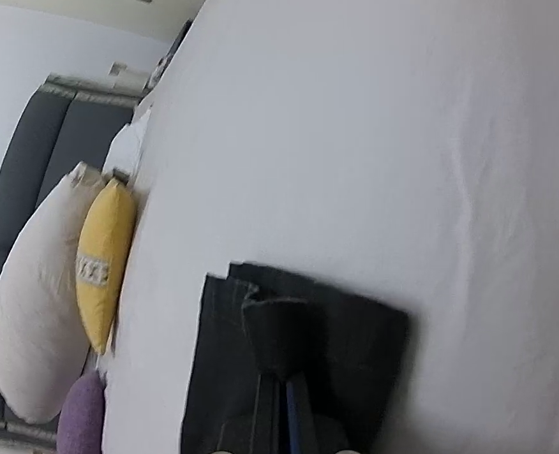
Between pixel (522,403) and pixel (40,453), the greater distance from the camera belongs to pixel (40,453).
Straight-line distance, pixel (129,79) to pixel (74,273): 4 feet.
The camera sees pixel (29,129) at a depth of 5 feet.
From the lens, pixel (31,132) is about 5 feet away.
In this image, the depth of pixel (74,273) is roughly 4 feet.
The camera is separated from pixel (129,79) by 6 feet.
